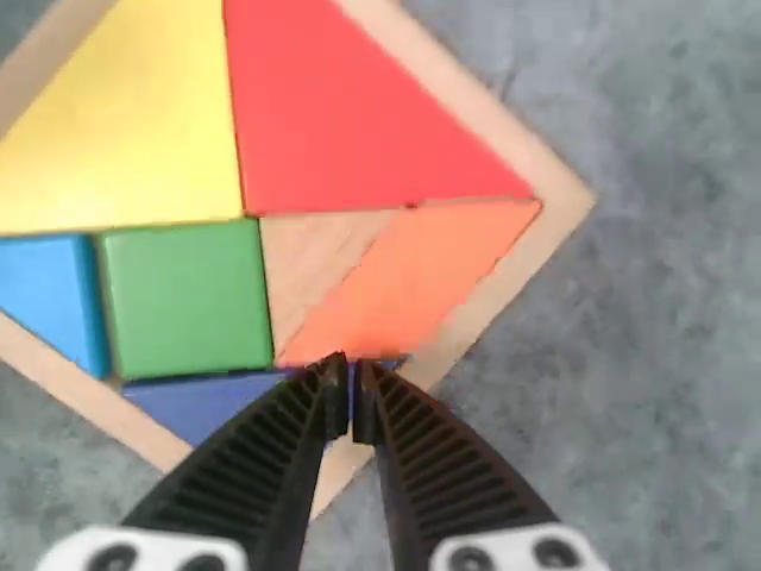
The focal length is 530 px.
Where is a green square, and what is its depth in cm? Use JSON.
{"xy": [186, 290], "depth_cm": 12.3}
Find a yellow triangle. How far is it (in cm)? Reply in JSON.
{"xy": [125, 142], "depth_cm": 11.8}
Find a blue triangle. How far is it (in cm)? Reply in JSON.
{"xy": [49, 273], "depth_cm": 12.1}
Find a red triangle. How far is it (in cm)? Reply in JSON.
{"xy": [341, 131], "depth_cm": 12.1}
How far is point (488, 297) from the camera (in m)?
0.132
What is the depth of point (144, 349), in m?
0.124
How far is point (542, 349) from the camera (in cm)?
14.6
